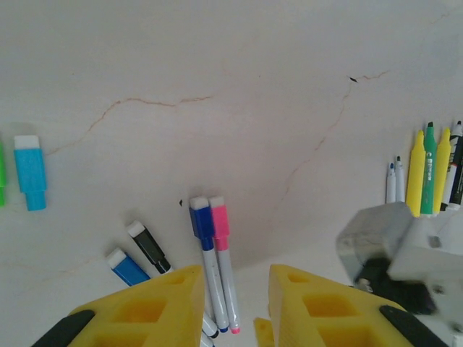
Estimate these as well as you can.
<question>If the loose cyan cap near [31, 174] is nudged a bit to the right in the camera view, does the horizontal gap between it and the green marker near [428, 170] shrink?</question>
<answer>Yes</answer>
<question>To switch this shot from landscape to portrait, suppose you rotate it a quarter turn to the left, counterclockwise. Would the green marker near [428, 170] then sit above or below the loose cyan cap near [31, 174]?</question>
<answer>Above</answer>
<question>A laser rangefinder at the camera fires one pulse that strikes both the loose cyan cap near [31, 174] and the green marker near [428, 170]. Does the reflection off the loose cyan cap near [31, 174] come back earlier?</question>
<answer>Yes</answer>
<question>Moving the green marker near [428, 170] and the loose cyan cap near [31, 174] only sideways so that one eclipses the other as seen from the camera, which does the eclipsing, the green marker near [428, 170] or the loose cyan cap near [31, 174]?</question>
<answer>The loose cyan cap</answer>
